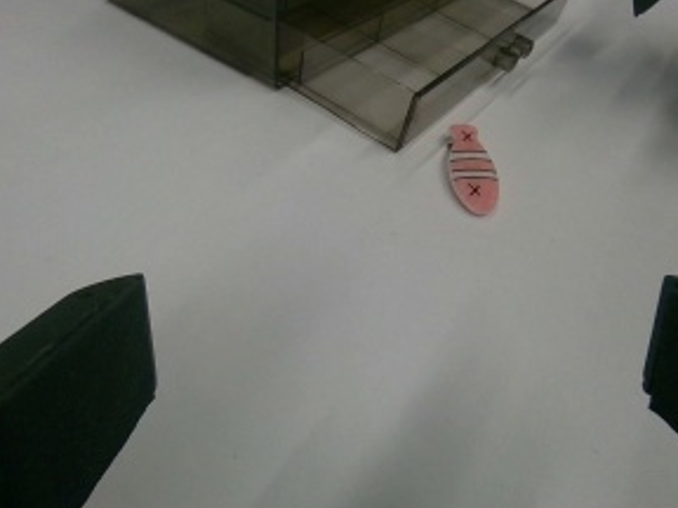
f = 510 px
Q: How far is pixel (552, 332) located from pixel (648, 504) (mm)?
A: Approximately 61 mm
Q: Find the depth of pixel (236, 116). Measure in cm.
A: Approximately 24.3 cm
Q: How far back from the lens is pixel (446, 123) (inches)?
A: Approximately 10.3 in
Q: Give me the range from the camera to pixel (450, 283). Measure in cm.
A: Approximately 19.4 cm
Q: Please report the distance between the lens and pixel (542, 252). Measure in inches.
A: Approximately 8.3 in
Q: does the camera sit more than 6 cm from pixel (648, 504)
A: Yes
